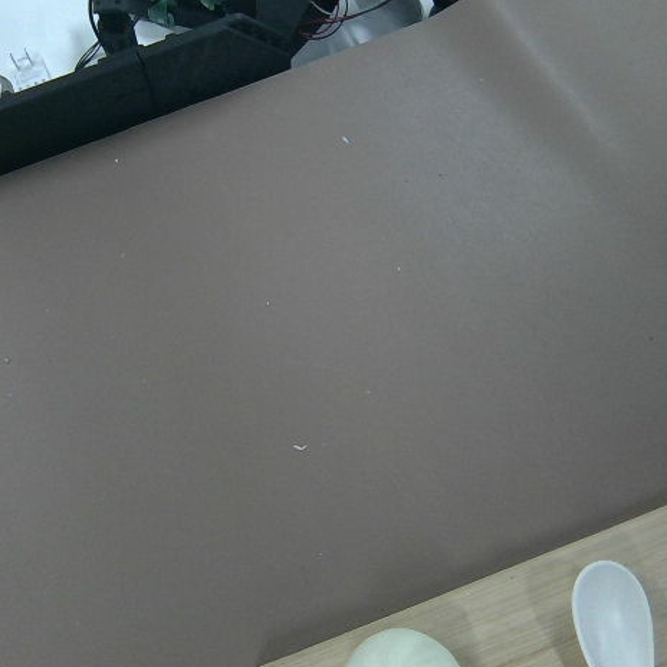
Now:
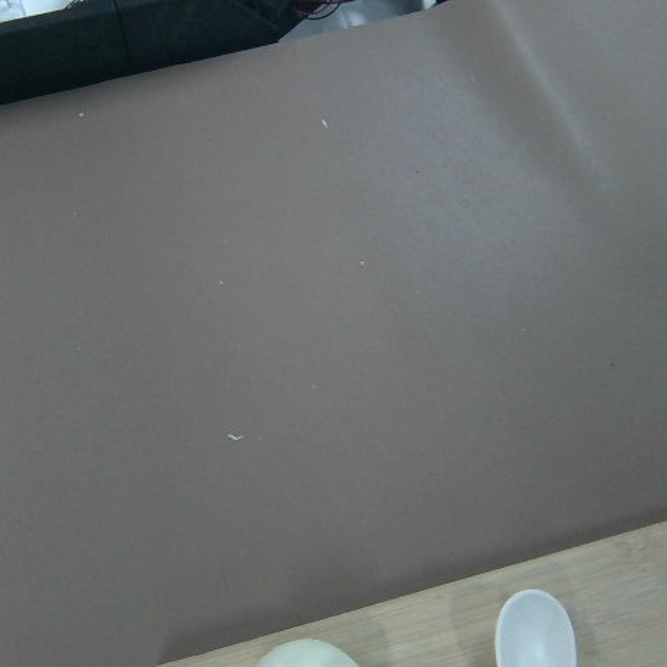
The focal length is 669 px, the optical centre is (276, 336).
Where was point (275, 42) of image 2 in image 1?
[288, 68]
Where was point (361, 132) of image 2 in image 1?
[381, 144]
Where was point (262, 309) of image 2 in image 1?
[309, 324]
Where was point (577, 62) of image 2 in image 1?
[580, 50]
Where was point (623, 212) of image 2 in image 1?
[643, 189]
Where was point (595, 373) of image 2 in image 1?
[636, 348]
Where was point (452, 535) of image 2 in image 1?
[517, 518]
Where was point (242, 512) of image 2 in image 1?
[316, 517]
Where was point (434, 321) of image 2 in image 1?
[475, 316]
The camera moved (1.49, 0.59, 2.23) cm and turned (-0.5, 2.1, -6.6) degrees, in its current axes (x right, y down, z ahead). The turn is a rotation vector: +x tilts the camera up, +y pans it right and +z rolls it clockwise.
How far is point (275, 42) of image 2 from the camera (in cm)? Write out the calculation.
Same point in image 1: (288, 68)
Lens distortion: small
Without the rotation = (288, 68) rotated by (0.5, -2.1, 6.6) degrees = (295, 63)
Disparity in y = 63 - 42 = 21 px
Pixels from centre = 63 - 336 = -273 px
Depth = (focal length · move down - pixels from centre · move ahead) / disparity = (669 · 0.59 - (-273) · 2.23) / 21 = (394.71 - (-608.79)) / 21 = 1003.5 / 21 = 47.8 cm
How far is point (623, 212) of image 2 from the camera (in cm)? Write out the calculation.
Same point in image 1: (643, 189)
Lens distortion: small
Without the rotation = (643, 189) rotated by (0.5, -2.1, 6.6) degrees = (627, 227)
Disparity in y = 227 - 212 = 15 px
Pixels from centre = 227 - 336 = -109 px
Depth = (focal length · move down - pixels from centre · move ahead) / disparity = (669 · 0.59 - (-109) · 2.23) / 15 = (394.71 - (-243.07)) / 15 = 637.78 / 15 = 42.5 cm
